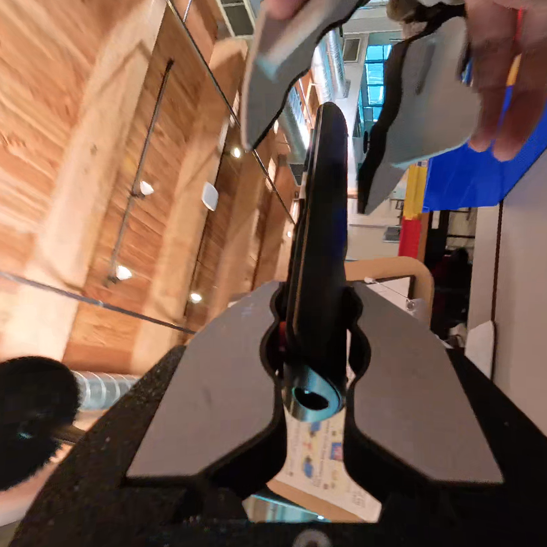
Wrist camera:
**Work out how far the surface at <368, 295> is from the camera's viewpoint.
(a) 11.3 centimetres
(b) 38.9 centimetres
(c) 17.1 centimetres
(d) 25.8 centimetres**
a

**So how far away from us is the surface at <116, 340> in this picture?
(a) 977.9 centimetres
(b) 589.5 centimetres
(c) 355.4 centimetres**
c

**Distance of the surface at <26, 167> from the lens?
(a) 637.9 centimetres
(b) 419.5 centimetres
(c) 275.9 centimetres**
c

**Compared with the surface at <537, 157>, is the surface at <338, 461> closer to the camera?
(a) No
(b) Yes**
a

